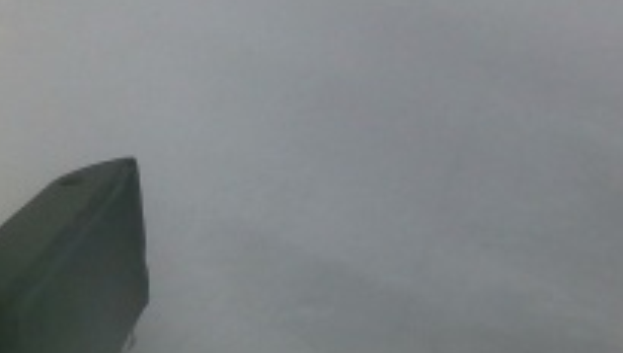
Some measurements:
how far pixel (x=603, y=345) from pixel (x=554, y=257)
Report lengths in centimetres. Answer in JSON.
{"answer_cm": 1.9}
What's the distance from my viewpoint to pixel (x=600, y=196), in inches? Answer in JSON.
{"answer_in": 5.5}
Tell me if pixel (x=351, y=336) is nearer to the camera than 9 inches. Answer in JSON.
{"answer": true}
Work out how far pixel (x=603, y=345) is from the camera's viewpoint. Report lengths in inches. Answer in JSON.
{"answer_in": 4.9}
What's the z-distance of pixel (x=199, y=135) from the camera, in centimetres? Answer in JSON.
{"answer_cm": 14.9}
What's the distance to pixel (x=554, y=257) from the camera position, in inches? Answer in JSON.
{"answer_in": 5.3}
